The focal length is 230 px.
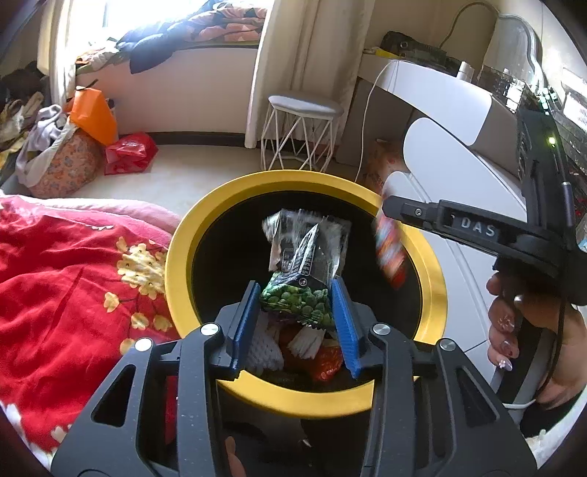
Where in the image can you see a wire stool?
[303, 128]

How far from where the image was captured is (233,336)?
0.074 metres

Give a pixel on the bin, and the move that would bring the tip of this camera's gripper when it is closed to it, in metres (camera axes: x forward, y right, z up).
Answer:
(176, 253), offset (0.043, -0.099, 0.018)

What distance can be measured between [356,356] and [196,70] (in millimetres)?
1434

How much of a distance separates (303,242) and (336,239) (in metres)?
0.019

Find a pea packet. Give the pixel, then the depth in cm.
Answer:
[306, 272], 11.6 cm

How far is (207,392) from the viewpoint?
47 millimetres

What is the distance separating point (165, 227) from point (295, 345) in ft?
0.793

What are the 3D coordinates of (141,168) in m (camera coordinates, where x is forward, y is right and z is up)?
(1.063, -0.890, 0.379)

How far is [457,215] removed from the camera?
106 millimetres

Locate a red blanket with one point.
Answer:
[66, 294]

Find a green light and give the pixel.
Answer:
[550,140]

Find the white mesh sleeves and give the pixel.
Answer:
(264, 352)

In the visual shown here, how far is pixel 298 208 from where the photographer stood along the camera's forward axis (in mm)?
300

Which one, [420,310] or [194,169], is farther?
[194,169]

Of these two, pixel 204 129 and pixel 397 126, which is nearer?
pixel 397 126

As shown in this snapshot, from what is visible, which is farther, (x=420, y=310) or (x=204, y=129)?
(x=204, y=129)

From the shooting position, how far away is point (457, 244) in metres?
0.397

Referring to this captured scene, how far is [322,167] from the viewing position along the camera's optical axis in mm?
1100

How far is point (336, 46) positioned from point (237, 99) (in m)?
0.641

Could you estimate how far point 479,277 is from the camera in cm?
32.4

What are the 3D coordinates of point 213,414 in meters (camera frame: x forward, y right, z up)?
(0.042, -0.021, -0.047)

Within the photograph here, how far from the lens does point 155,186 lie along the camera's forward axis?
1005 mm
